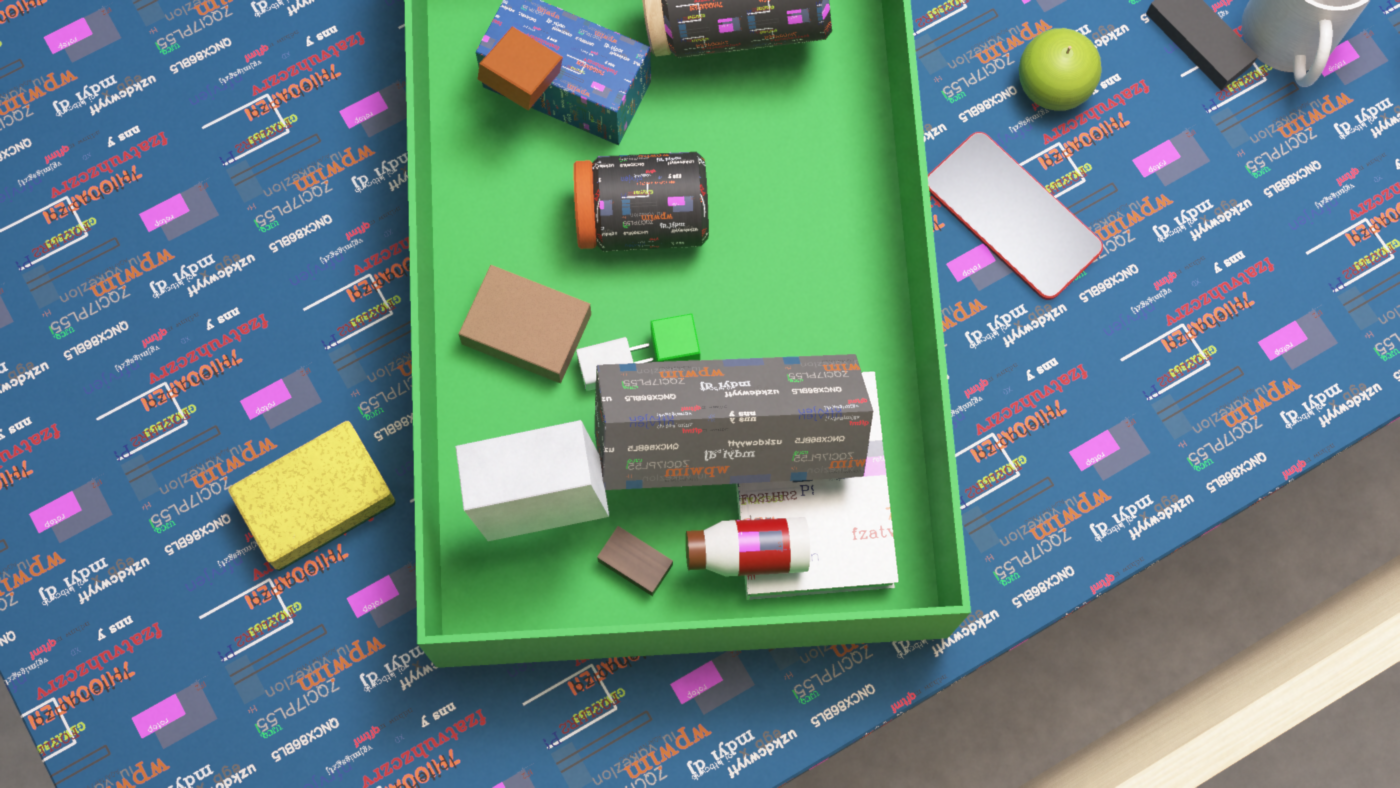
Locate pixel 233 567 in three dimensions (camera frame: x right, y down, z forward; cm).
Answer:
(-36.7, 13.7, 153.4)

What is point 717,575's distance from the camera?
1.535m

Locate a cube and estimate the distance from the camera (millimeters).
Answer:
[675,339], 1553 millimeters

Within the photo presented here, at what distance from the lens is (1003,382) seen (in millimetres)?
1586

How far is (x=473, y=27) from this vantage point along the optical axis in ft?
5.455

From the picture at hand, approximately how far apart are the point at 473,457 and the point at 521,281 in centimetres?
21.6

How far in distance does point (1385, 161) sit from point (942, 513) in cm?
51.3

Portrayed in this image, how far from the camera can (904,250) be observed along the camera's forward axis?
1.613m

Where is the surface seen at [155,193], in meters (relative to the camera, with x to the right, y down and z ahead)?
(-0.453, -0.167, 1.620)

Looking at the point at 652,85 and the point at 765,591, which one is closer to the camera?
the point at 765,591

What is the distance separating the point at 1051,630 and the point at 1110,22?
845mm

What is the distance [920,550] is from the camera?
5.063 ft

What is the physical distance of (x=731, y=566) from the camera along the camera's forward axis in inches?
57.96

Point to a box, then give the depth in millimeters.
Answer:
[731, 421], 1438 millimeters

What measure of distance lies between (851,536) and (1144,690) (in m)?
0.869

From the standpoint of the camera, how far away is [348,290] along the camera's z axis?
1599 mm

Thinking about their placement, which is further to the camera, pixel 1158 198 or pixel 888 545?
pixel 1158 198

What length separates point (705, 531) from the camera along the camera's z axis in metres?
1.483

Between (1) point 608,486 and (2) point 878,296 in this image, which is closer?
(1) point 608,486
